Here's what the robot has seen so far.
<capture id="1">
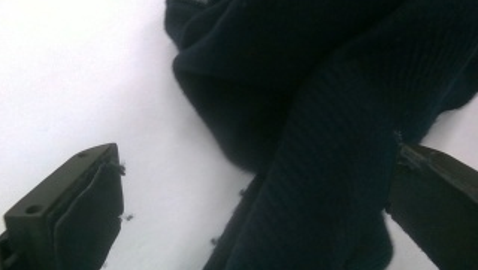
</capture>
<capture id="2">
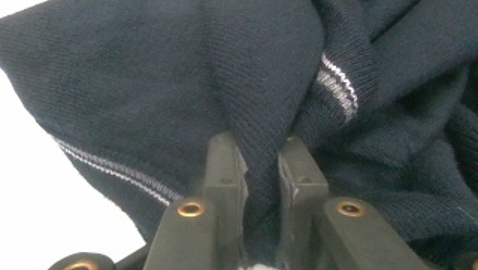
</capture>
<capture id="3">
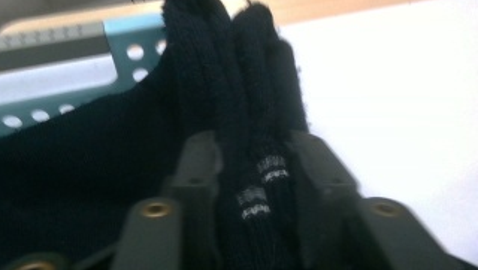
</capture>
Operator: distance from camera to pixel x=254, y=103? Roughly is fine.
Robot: The depth is 121mm.
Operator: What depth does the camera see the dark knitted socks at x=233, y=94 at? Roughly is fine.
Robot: Maybe 118mm.
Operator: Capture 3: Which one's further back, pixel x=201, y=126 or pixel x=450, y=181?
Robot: Probably pixel x=450, y=181.
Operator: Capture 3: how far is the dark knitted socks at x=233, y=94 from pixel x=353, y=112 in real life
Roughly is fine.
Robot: About 159mm apart.
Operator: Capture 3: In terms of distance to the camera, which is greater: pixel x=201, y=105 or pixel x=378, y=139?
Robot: That would be pixel x=378, y=139.
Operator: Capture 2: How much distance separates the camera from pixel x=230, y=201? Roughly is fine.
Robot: I'd estimate 82mm.
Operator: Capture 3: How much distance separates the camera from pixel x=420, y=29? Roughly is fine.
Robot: Roughly 318mm.
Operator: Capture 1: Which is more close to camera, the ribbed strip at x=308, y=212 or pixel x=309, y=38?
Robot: The closer one is the ribbed strip at x=308, y=212.
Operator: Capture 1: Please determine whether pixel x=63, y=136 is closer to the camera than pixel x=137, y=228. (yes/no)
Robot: No
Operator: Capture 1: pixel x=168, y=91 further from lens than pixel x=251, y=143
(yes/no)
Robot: Yes
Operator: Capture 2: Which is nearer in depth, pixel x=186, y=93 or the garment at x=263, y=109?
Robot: Looks like the garment at x=263, y=109.
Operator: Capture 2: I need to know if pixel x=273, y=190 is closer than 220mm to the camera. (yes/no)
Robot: Yes
